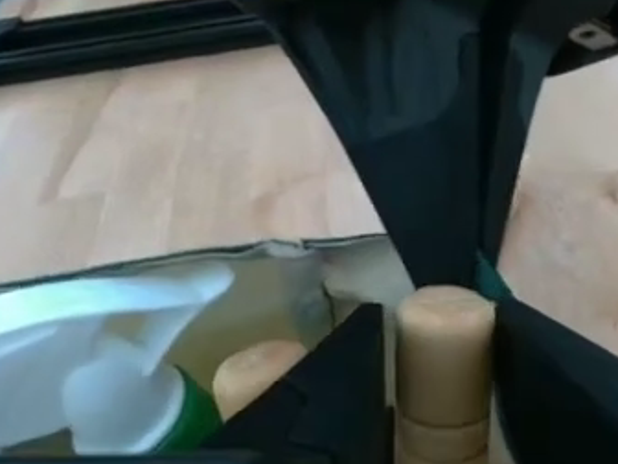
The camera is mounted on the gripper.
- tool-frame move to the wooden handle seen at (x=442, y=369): right: 0.0 cm, down: 0.1 cm and back: 1.4 cm
